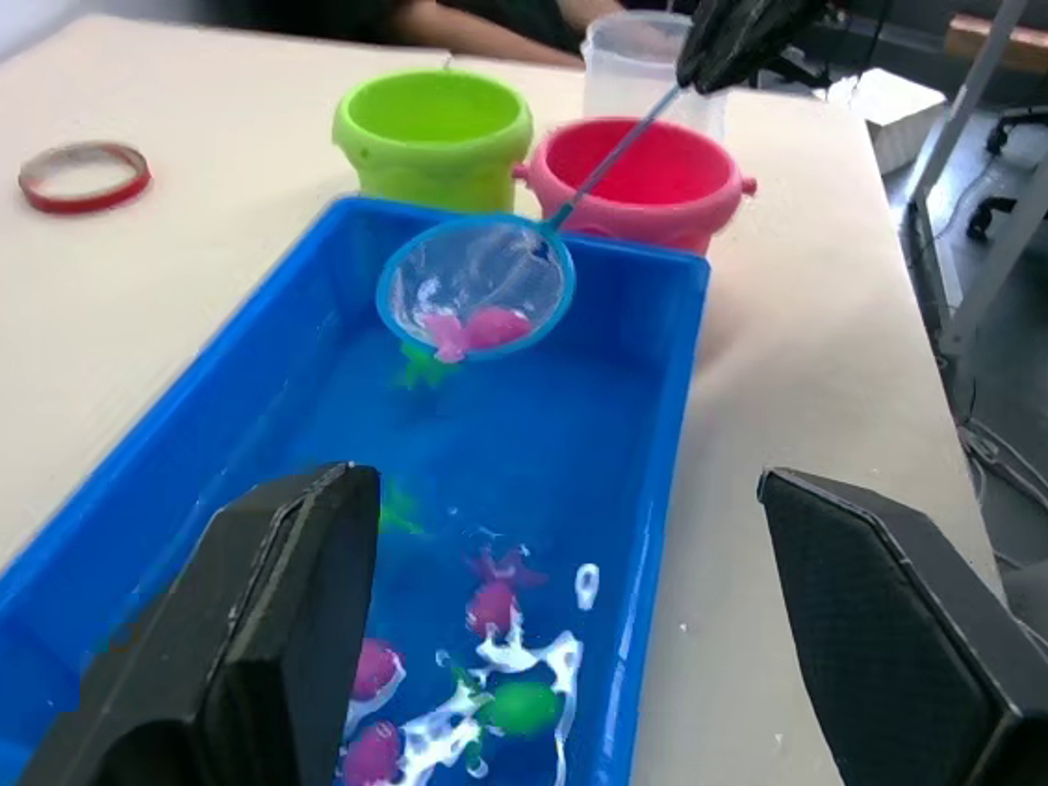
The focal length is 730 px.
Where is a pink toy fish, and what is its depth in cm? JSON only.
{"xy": [371, 760], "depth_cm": 23.5}
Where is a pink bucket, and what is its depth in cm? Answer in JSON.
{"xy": [648, 212], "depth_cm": 36.0}
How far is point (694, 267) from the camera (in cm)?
35.4
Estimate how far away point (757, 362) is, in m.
0.440
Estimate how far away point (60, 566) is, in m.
0.231
